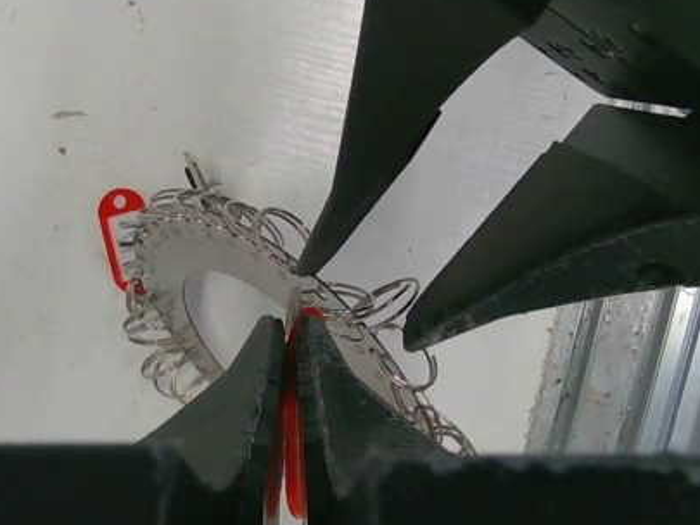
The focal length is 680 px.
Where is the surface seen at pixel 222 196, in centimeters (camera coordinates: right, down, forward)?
(-5.7, -3.0, 29.8)

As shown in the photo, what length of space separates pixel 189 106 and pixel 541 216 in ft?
0.643

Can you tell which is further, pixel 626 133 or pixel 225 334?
pixel 225 334

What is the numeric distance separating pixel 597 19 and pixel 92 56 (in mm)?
244

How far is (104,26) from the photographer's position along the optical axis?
29.0 cm

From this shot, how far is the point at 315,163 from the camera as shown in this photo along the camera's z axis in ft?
0.978

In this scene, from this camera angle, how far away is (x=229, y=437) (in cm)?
8.0

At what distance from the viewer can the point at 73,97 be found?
0.293 m

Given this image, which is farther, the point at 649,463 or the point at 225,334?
the point at 225,334

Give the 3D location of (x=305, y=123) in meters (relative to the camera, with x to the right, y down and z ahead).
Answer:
(-0.020, -0.061, 0.296)

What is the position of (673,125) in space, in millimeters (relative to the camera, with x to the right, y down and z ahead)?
(58, -25, 125)

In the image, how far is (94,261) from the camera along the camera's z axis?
300 mm

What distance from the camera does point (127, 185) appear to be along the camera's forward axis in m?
0.297

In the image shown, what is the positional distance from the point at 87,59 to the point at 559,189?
229 millimetres

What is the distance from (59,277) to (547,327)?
8.70 inches

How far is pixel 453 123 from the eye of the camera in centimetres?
29.7

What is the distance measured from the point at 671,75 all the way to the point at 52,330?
0.275 m

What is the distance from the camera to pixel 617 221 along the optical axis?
117 millimetres

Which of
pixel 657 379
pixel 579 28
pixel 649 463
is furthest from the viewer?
pixel 657 379

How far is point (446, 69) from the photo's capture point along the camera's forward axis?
4.04 inches

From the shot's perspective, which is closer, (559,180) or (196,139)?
(559,180)

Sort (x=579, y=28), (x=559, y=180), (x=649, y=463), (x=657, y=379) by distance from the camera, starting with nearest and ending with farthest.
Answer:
(x=649, y=463)
(x=579, y=28)
(x=559, y=180)
(x=657, y=379)

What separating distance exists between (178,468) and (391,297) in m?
0.272
